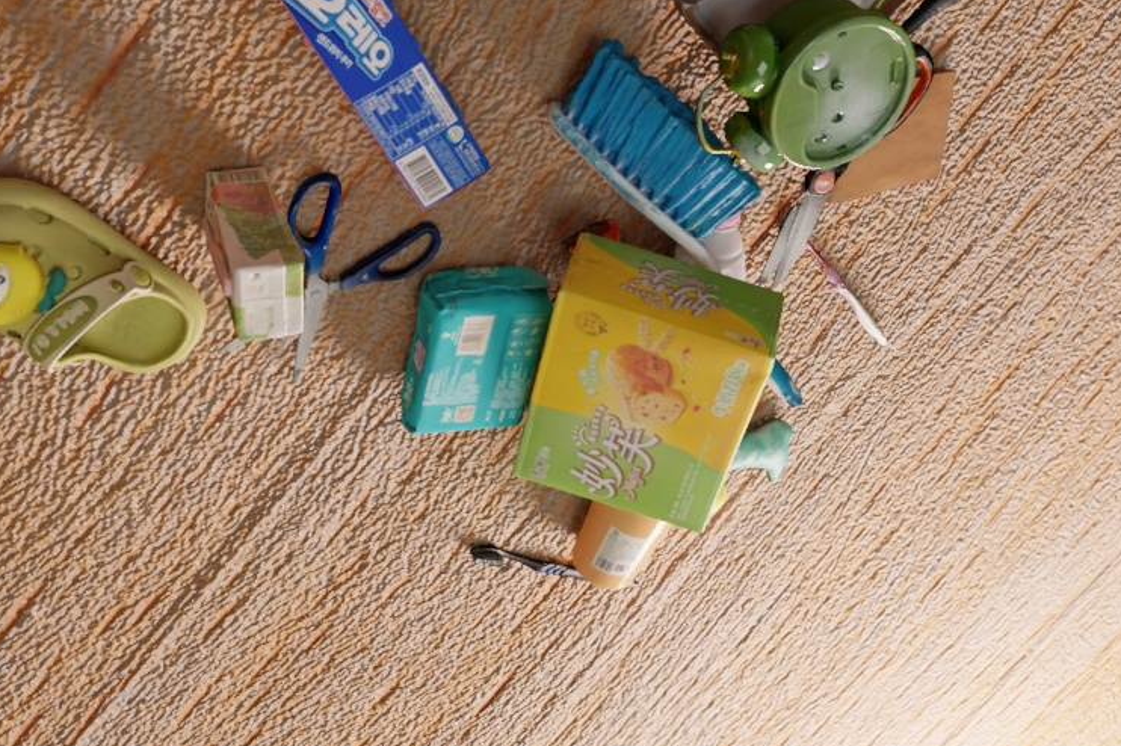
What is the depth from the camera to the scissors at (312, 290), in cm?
94.9
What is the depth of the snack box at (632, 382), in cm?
102.3
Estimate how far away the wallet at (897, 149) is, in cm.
111.0
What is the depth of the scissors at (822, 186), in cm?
107.7
